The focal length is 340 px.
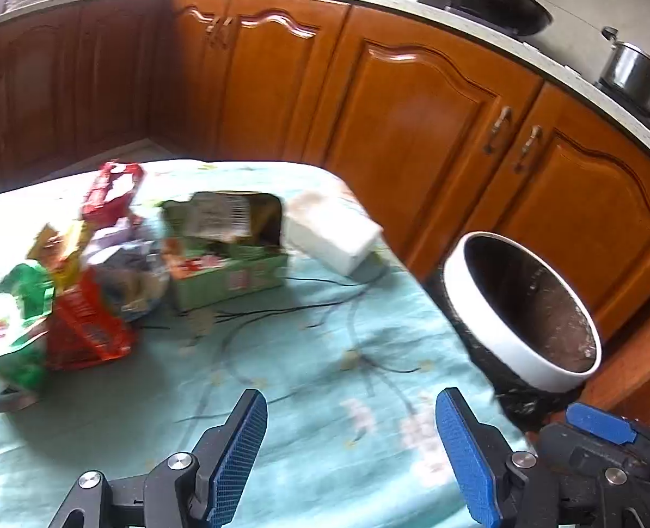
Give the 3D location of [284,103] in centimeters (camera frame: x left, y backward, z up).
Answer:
(11.6, -86.0, 44.8)

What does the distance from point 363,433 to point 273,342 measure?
0.273 ft

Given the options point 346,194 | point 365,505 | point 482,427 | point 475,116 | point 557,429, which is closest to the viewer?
point 482,427

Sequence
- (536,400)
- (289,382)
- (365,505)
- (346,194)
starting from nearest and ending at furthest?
(365,505) < (289,382) < (536,400) < (346,194)

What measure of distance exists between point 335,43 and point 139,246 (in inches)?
29.36

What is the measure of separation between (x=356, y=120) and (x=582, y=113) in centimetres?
50.9

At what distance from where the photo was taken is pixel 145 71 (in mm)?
1102

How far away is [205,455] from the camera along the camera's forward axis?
7.5cm

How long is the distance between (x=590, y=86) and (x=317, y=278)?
0.606 meters

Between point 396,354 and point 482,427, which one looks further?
point 396,354

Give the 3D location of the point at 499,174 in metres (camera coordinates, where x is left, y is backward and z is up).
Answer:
(-0.356, -0.621, 0.198)

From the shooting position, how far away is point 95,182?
8.57 inches

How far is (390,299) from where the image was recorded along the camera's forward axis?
0.275 metres

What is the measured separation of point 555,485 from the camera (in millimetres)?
52

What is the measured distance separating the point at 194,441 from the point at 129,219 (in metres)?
0.151

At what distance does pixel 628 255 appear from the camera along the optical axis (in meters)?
0.494

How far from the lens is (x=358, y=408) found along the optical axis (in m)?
0.195

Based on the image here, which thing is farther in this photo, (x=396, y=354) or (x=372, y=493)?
(x=396, y=354)

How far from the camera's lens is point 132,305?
18.5 cm

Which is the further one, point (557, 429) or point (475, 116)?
point (475, 116)

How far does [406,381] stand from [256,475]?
121 mm

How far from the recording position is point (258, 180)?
1.215ft

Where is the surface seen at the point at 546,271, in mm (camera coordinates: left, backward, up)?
(-283, -368, -2)
